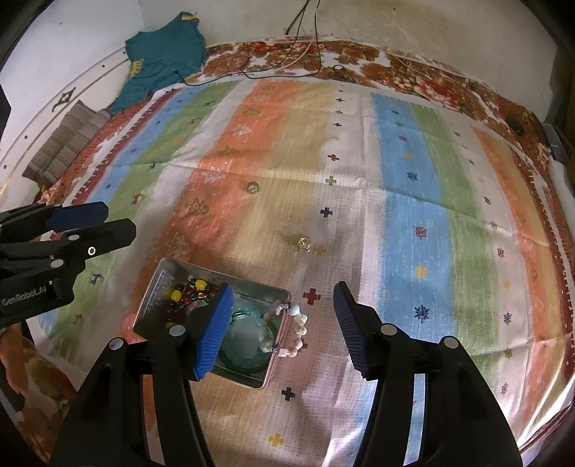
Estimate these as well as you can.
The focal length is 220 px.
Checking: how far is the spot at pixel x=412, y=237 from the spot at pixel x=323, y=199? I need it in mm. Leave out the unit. 138
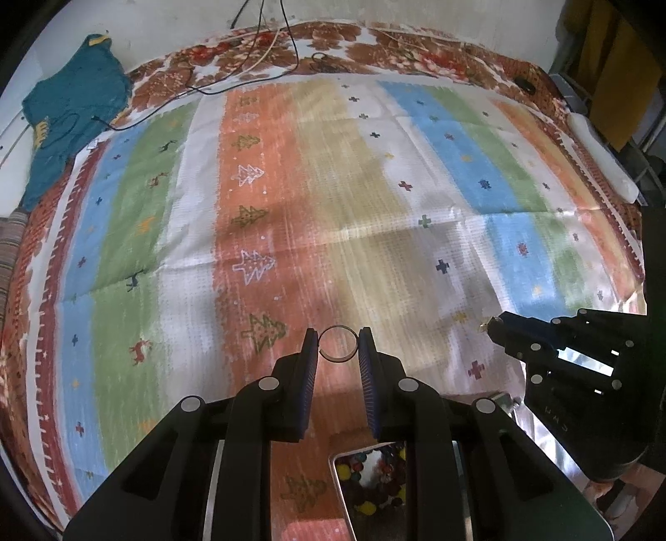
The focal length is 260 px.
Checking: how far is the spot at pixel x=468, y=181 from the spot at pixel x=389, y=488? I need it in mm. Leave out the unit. 386
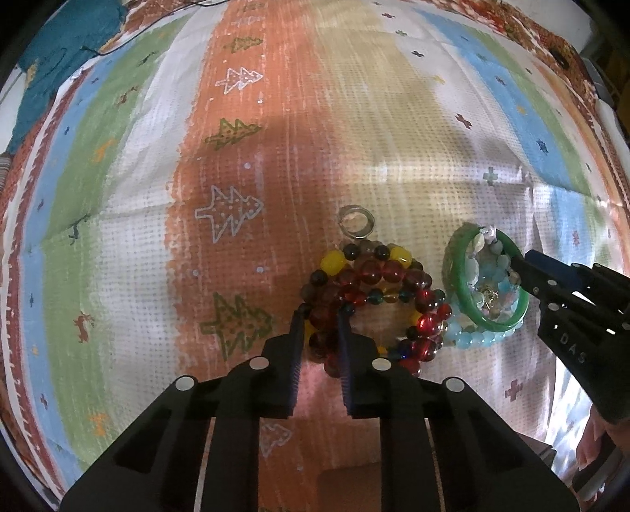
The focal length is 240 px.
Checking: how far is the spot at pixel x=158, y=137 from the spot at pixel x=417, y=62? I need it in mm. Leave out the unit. 259
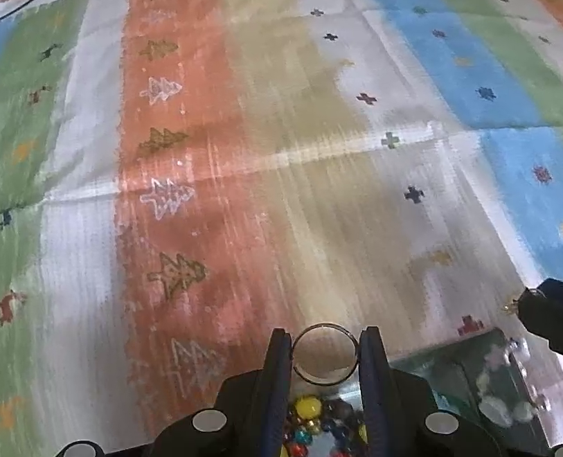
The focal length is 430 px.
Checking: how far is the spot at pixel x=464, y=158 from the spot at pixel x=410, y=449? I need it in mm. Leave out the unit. 326
